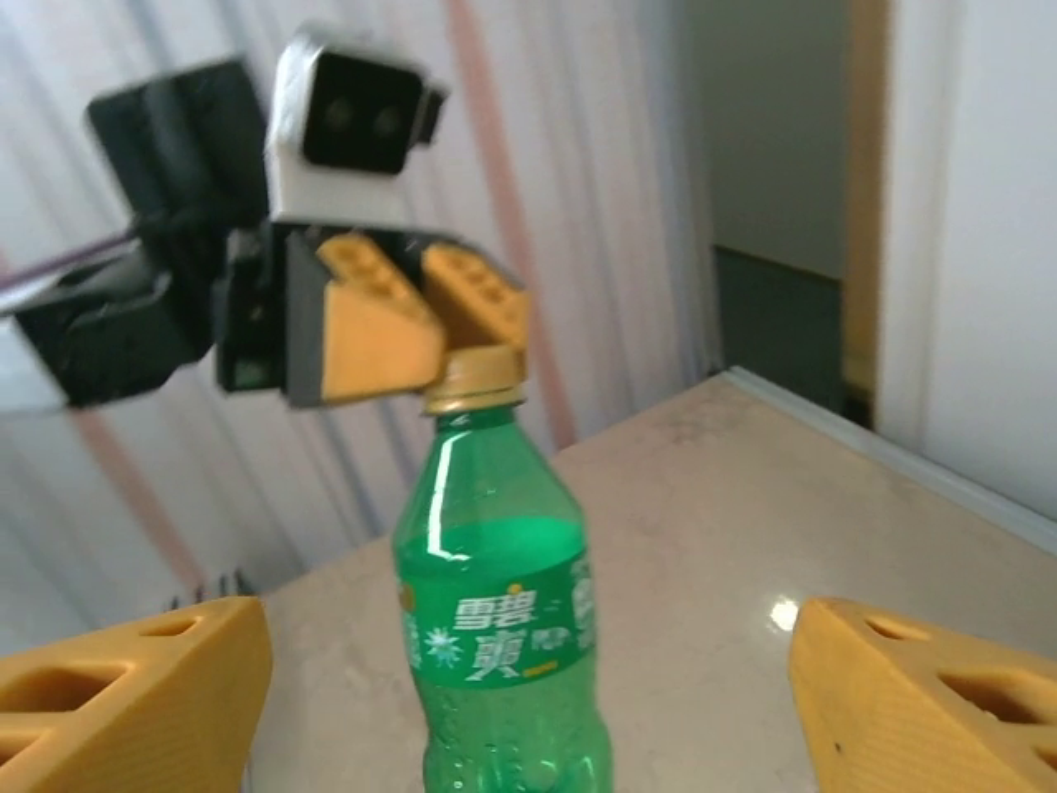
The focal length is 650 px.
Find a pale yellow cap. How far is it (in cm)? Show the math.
Location: (483, 375)
Endpoints: (432, 383), (522, 372)
Span in the image = √((522 − 432)² + (383 − 372)²) = 91 px
Actual span ≈ 2.8 cm
Distance = focal length × actual span / span in the image = 650 × 2.8 / 91 = 20.0 cm
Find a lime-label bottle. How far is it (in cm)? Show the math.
Location: (489, 541)
Endpoints: (399, 588), (588, 564)
Span in the image = √((588 − 399)² + (588 − 564)²) = 191 px
Actual span ≈ 5.6 cm
Distance = focal length × actual span / span in the image = 650 × 5.6 / 191 = 19.1 cm
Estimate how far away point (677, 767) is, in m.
0.493
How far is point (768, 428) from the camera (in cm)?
82.2
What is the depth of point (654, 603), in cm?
63.0
